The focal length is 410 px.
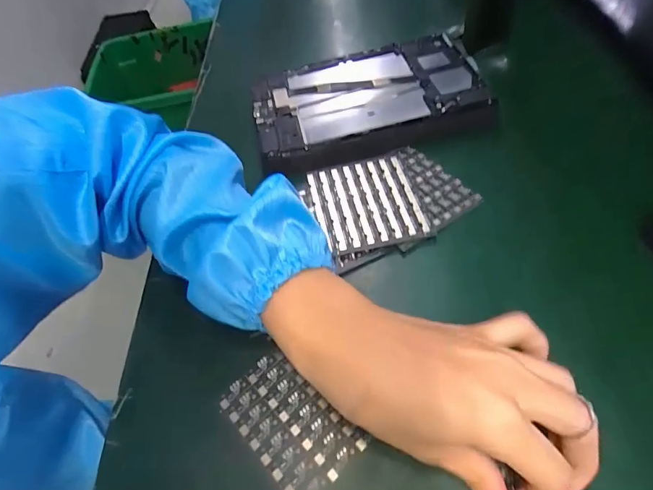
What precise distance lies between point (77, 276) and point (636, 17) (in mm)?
840

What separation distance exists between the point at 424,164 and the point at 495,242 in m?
0.104

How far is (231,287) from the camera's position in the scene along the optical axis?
24.2 centimetres

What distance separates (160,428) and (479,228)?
0.294 metres

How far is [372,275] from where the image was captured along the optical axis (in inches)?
13.42

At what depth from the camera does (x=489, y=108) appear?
40.2 centimetres

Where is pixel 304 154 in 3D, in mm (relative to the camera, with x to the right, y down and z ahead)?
(-22, -91, 406)

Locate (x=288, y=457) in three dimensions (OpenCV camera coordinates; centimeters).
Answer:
(-2.4, 13.6, 25.9)

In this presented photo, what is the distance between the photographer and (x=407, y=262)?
34.2cm

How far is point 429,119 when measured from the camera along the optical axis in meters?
0.403

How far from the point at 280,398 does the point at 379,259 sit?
0.447 feet

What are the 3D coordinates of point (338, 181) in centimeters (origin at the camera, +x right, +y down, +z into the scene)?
(1.2, -6.2, 39.2)

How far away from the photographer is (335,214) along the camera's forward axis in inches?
14.42

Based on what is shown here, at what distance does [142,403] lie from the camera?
297mm

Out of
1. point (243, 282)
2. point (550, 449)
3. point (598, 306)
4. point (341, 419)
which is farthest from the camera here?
point (598, 306)

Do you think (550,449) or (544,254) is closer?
(550,449)

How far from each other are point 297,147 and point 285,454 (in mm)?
274

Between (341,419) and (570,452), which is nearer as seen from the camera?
(570,452)

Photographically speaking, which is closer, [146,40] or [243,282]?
[243,282]

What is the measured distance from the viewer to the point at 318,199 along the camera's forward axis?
0.381 m

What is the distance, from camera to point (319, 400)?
279 millimetres

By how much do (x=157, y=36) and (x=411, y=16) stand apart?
651 mm

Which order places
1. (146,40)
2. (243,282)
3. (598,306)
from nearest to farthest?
(243,282) < (598,306) < (146,40)
